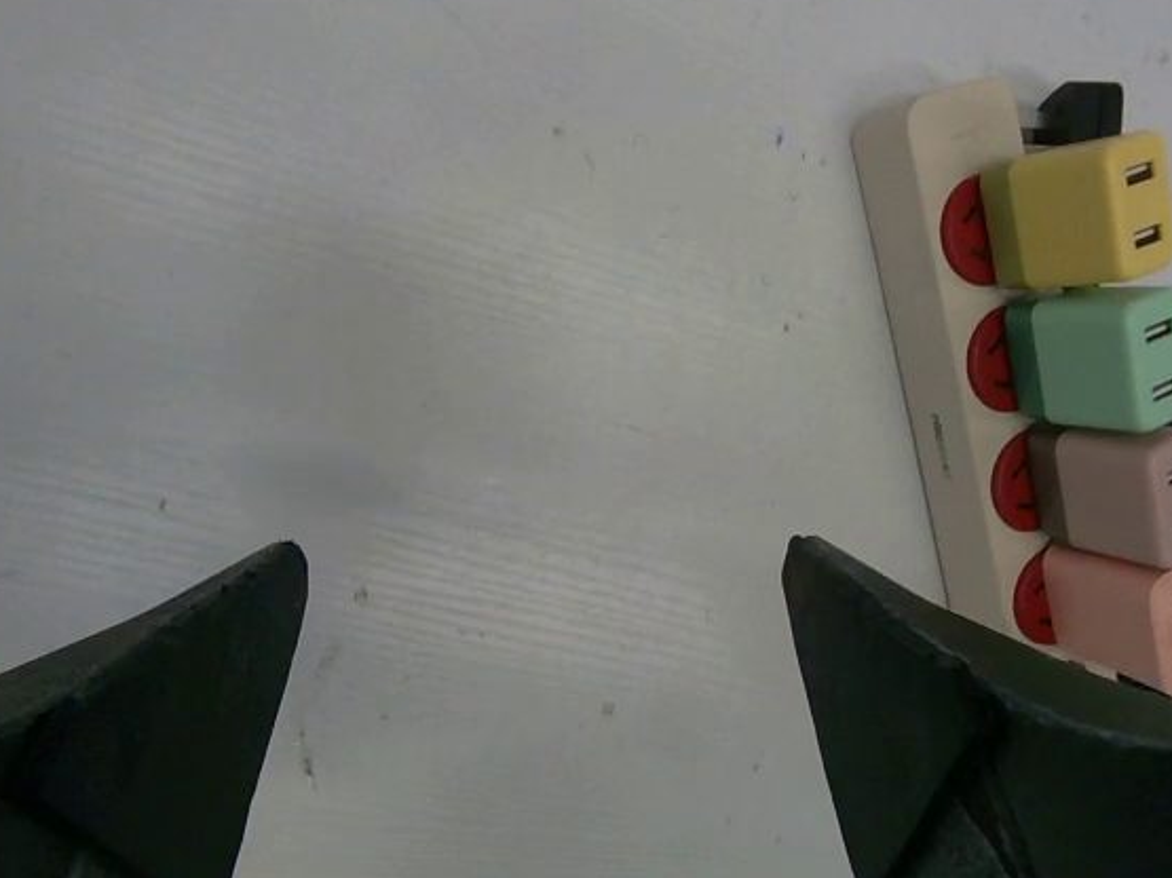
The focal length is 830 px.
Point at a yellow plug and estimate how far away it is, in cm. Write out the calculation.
Position in the image: (1078, 212)
Edge pixels: (1068, 144), (1092, 283)
Size in the image = √((1092 - 1068)² + (283 - 144)²) = 141 px
Real size ≈ 4.1 cm
Distance from the camera = focal length × real size / size in the image = 830 × 4.1 / 141 = 24.1 cm
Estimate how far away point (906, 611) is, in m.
0.11
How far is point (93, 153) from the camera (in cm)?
21.6
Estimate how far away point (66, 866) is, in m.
0.08
